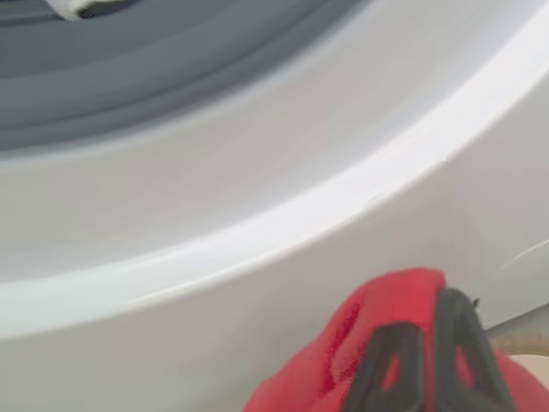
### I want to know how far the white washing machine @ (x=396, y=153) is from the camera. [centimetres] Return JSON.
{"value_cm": 29.7}

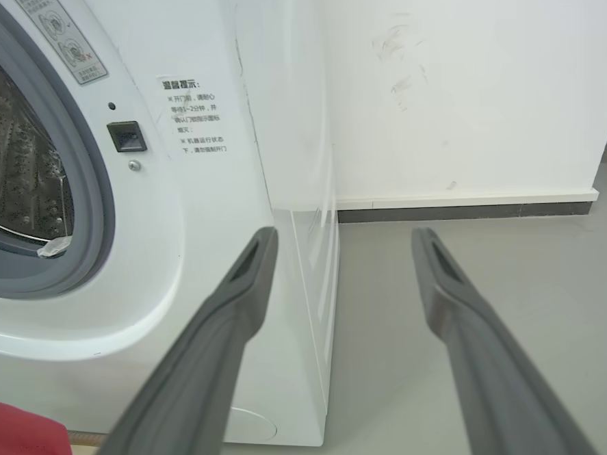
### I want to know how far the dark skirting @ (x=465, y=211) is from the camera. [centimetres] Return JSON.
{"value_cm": 89.7}

